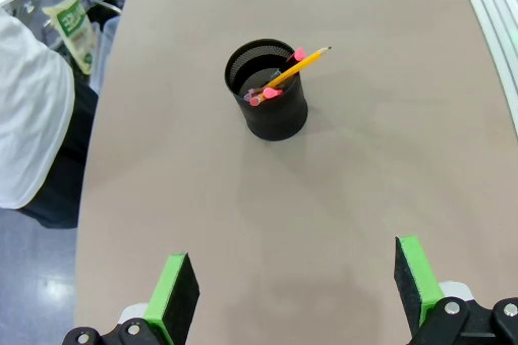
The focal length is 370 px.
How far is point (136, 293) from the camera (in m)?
0.413
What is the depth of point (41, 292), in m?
1.372
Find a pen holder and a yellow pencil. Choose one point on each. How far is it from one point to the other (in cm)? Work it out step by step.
Pen holder: pixel (277, 118), depth ≈ 41.6 cm
Yellow pencil: pixel (294, 67), depth ≈ 36.1 cm
Offset in the image plane ≈ 5.0 cm
Depth offset = 41.6 - 36.1 = 5.5 cm
Total distance = √(offset in the image plane² + depth offset²) = √(5.0² + 5.5²) = 7.4 cm
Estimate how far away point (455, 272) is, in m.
0.374
